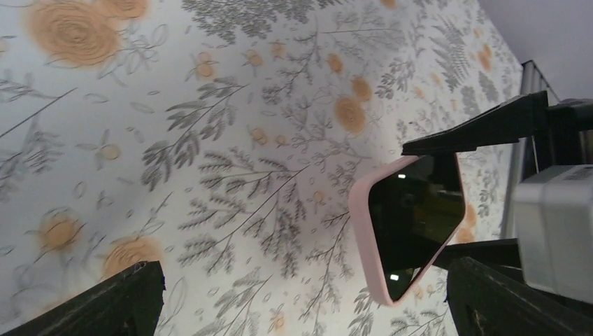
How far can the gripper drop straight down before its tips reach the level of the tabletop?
111 millimeters
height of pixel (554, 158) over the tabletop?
141 millimeters
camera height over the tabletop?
195 millimeters
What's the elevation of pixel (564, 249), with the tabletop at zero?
155 millimeters
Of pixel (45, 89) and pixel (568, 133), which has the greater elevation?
pixel (568, 133)
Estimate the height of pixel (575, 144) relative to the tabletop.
152 millimeters
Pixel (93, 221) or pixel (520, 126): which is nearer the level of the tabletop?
pixel (93, 221)
